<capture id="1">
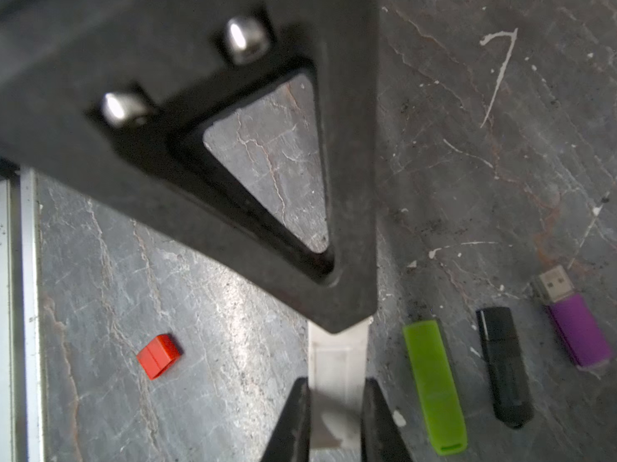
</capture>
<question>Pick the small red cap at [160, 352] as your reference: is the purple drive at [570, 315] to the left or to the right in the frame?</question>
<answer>right</answer>
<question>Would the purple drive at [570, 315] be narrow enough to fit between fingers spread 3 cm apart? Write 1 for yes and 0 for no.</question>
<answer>1</answer>
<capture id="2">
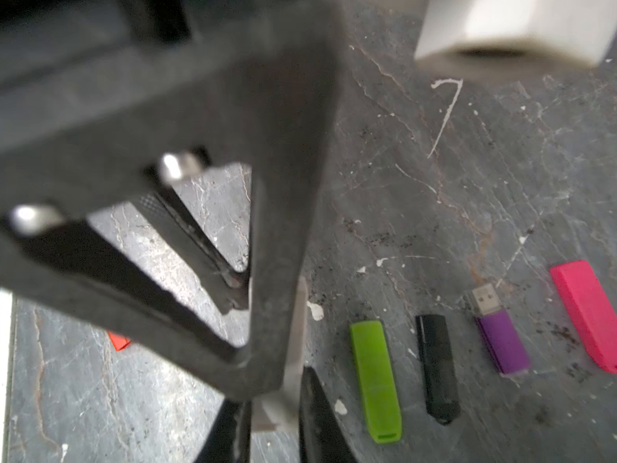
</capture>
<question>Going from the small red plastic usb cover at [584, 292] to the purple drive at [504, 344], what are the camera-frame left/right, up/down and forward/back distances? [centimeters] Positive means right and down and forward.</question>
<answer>(-5.1, 2.8, -0.4)</answer>
